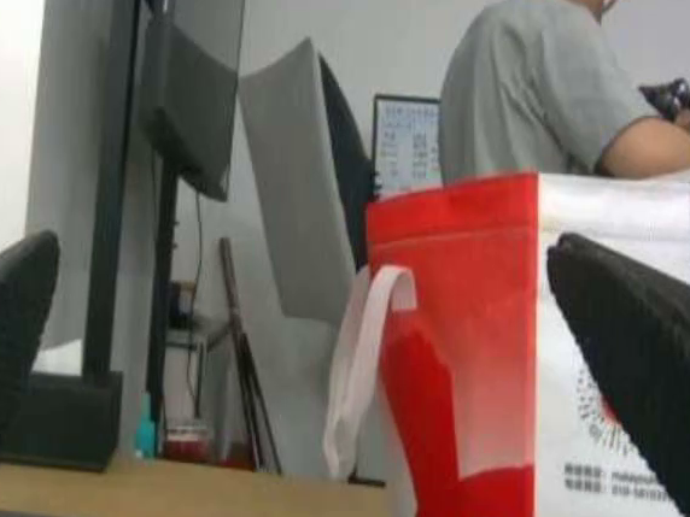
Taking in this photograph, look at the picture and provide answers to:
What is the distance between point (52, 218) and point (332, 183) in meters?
1.00

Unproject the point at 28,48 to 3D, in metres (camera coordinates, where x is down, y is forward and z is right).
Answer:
(-0.257, 0.879, -0.514)

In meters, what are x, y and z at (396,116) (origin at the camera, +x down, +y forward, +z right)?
(-0.523, 2.914, 0.235)

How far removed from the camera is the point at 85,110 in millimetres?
1092

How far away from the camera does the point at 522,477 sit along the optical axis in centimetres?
35.0

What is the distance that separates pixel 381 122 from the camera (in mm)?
2904

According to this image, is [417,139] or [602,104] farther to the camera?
[417,139]

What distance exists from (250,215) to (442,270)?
2.94m

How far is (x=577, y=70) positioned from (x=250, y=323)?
96.91 inches

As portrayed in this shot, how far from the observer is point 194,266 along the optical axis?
2.98 meters

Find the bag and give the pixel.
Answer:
(518, 397)

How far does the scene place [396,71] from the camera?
3185mm

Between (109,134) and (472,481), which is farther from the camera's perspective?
(109,134)

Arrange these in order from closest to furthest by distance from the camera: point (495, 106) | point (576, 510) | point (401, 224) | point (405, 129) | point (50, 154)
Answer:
1. point (576, 510)
2. point (401, 224)
3. point (50, 154)
4. point (495, 106)
5. point (405, 129)

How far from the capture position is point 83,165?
43.35 inches

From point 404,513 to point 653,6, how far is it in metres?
3.41

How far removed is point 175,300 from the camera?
213.6 cm

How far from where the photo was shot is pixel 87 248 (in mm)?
1159
